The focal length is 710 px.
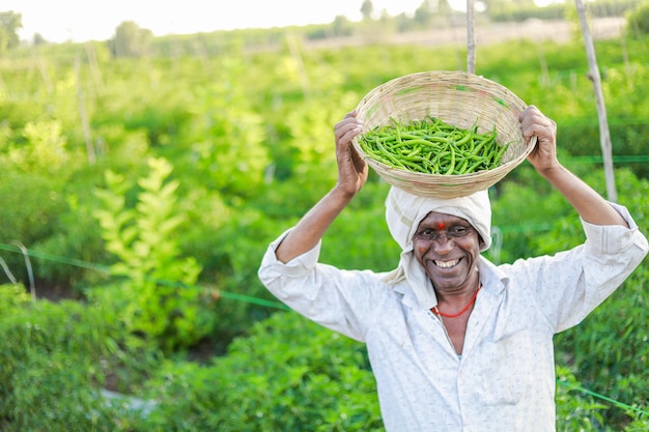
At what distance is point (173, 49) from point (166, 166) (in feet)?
46.4

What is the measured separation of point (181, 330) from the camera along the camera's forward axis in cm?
533

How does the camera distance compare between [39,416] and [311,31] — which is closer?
[39,416]

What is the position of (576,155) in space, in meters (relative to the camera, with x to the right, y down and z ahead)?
(2.51, -0.60, 7.05)

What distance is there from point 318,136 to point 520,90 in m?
2.87

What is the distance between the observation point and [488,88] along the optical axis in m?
2.19

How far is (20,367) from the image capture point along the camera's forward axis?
3.77 m

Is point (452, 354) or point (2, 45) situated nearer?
point (452, 354)

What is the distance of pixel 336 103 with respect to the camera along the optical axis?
9453 mm

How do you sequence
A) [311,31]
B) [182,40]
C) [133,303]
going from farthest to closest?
[311,31], [182,40], [133,303]

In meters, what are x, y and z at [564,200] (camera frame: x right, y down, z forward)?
(1.68, -0.11, 4.95)

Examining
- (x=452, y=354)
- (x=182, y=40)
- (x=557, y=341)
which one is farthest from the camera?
(x=182, y=40)

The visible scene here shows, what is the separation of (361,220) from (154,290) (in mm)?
1686

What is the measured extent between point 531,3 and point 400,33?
28.2 ft

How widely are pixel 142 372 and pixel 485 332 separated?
11.5 ft

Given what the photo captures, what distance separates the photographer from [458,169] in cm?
206

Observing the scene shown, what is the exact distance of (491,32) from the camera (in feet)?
71.8

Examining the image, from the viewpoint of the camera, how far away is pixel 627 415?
310 centimetres

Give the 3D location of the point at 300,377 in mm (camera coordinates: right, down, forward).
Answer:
(-122, 808, 3545)

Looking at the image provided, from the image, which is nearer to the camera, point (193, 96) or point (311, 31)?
point (193, 96)

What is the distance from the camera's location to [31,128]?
785 cm

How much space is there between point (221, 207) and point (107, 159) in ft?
7.77

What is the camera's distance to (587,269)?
1.98 m
